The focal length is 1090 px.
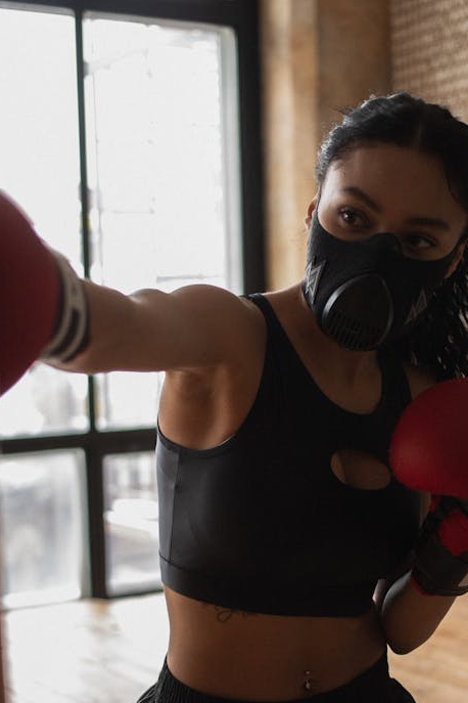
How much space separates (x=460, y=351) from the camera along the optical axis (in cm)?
144

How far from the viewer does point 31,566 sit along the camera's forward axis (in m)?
4.33

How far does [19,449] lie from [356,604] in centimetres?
323

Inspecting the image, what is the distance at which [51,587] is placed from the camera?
4373mm

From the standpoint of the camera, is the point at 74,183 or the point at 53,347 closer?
the point at 53,347

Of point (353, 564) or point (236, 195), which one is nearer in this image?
point (353, 564)

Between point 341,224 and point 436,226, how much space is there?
105 millimetres

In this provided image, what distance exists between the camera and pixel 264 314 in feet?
3.84

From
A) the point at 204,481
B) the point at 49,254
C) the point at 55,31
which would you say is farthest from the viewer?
the point at 55,31

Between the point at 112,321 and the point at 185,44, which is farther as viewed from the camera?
the point at 185,44

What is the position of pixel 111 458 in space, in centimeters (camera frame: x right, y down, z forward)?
(-51, 44, 449)

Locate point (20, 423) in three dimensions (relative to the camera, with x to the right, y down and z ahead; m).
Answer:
(-0.83, 0.28, 4.27)

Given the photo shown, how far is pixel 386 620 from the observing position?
1.27 metres

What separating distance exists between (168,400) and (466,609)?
314 cm

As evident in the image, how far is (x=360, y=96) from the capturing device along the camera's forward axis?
476cm

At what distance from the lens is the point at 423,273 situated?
4.00 feet

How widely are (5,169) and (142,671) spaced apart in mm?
2032

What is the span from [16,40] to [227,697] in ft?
11.9

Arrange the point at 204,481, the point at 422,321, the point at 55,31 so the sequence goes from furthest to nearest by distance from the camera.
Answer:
the point at 55,31, the point at 422,321, the point at 204,481

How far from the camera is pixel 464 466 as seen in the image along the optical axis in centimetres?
119

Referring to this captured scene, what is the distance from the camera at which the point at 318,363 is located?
1.21 metres

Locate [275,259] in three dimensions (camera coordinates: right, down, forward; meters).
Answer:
(0.18, -0.41, 4.87)

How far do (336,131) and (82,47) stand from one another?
3.36m
